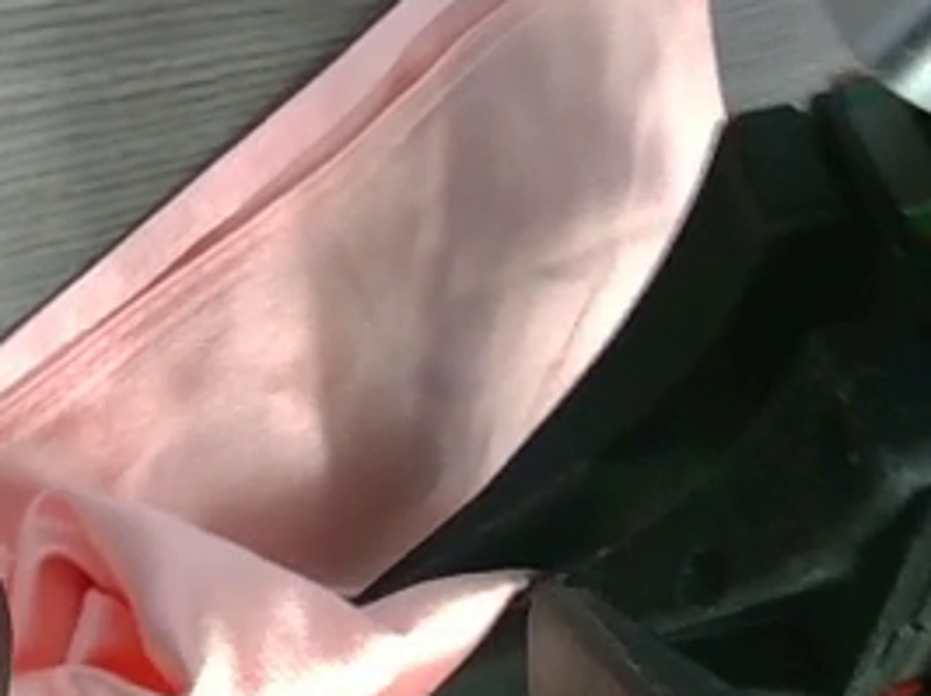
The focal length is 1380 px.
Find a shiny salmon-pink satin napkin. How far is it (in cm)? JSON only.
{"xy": [274, 389], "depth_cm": 23.6}
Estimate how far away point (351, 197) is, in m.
0.239
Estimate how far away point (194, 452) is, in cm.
22.7
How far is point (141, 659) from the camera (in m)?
0.183
